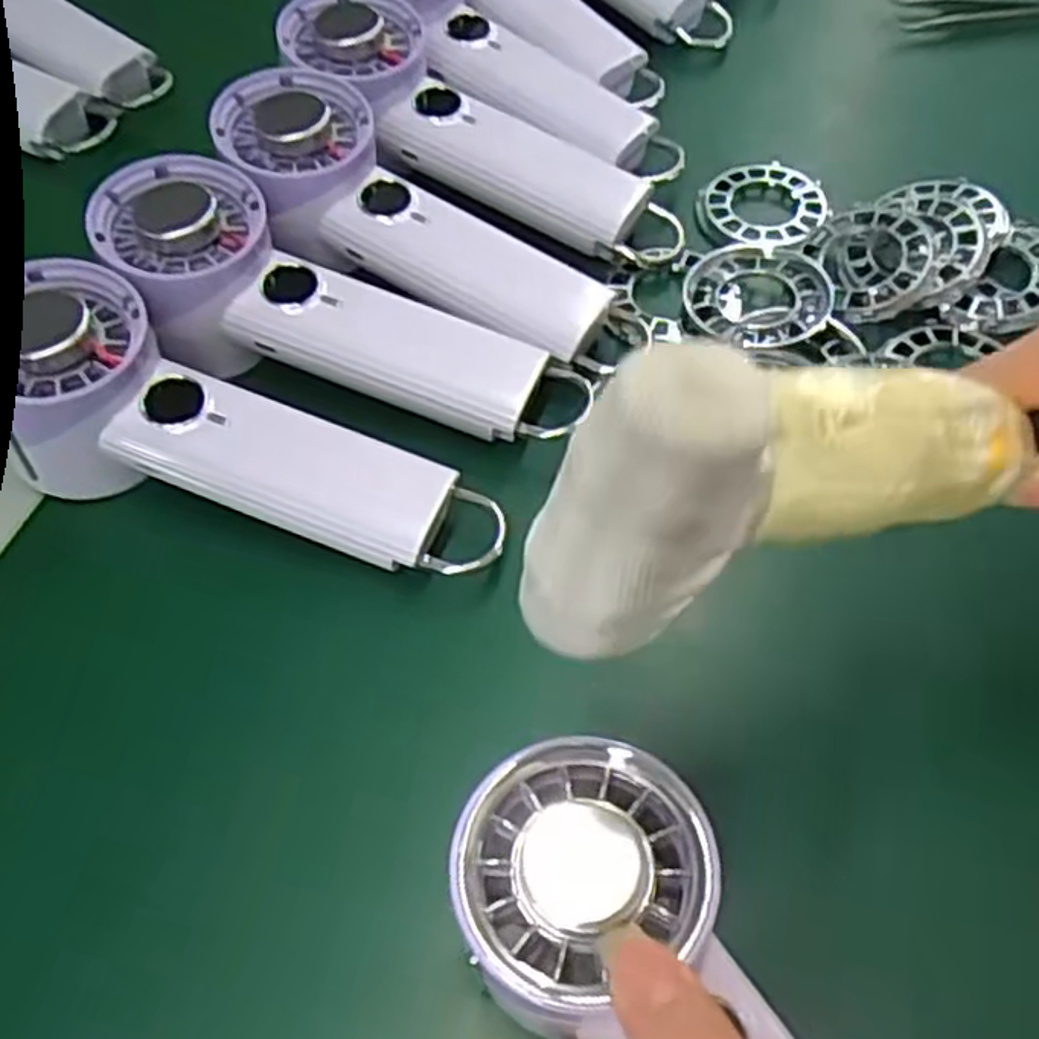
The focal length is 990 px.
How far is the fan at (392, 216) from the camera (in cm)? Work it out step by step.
Opposite edges: (224, 91), (568, 361)
Real span ≈ 17.6 cm
Span in pixels = √((568 − 224)² + (361 − 91)²) = 437 px
Distance = focal length × real span / span in pixels = 990 × 17.6 / 437 = 39.9 cm
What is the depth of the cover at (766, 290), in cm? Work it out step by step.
Opposite edges: (681, 296), (834, 296)
Real span ≈ 6.2 cm
Span in pixels = 834 − 681 = 153 px
Distance = focal length × real span / span in pixels = 990 × 6.2 / 153 = 40.1 cm
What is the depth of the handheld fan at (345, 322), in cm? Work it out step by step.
Opposite edges: (108, 176), (553, 438)
Real span ≈ 19.7 cm
Span in pixels = √((553 − 108)² + (438 − 176)²) = 516 px
Distance = focal length × real span / span in pixels = 990 × 19.7 / 516 = 37.8 cm
